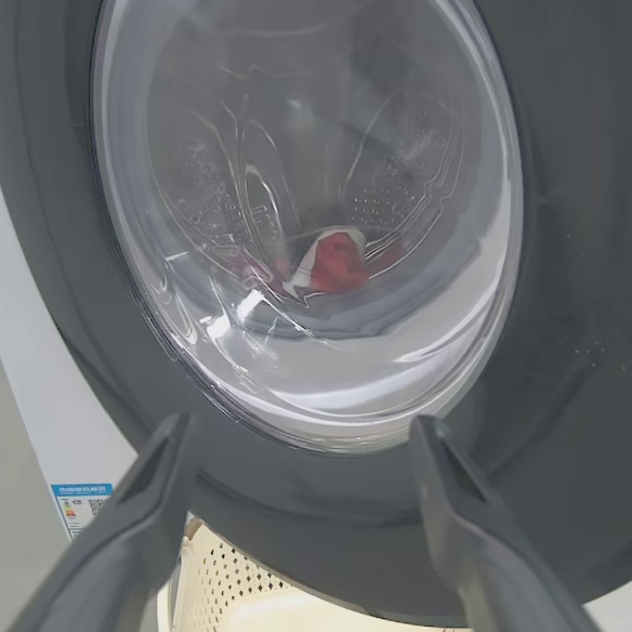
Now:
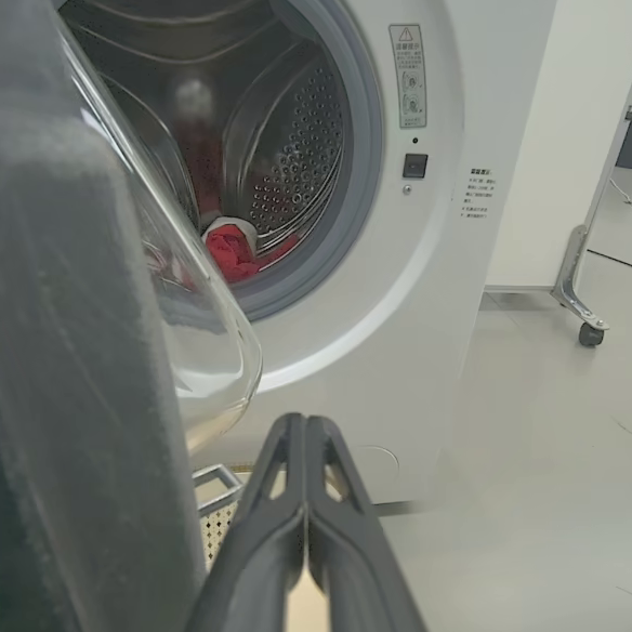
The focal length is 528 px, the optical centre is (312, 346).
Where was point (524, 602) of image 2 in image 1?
out of view
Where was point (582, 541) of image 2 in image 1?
out of view
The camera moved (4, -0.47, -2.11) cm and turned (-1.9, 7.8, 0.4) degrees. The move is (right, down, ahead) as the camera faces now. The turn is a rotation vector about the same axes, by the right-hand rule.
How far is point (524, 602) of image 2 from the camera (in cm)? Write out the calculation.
Match in image 1: out of view, so can't triangulate
Depth by eye ≈ 59.1 cm
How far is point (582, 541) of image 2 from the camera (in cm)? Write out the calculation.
Match in image 1: out of view, so can't triangulate
Depth by eye ≈ 67.6 cm
